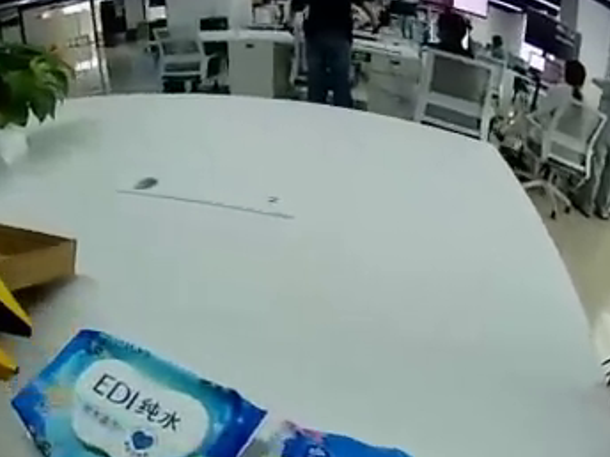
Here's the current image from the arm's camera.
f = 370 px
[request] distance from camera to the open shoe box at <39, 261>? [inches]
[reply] 11.8 inches
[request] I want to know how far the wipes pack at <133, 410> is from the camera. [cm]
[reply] 21.9 centimetres
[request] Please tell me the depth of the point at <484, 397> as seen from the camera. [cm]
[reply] 29.9 centimetres
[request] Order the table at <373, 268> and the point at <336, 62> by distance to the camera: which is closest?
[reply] The table at <373, 268>
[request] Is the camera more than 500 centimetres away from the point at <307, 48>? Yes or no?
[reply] No
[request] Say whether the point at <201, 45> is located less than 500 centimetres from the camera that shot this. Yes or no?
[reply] Yes
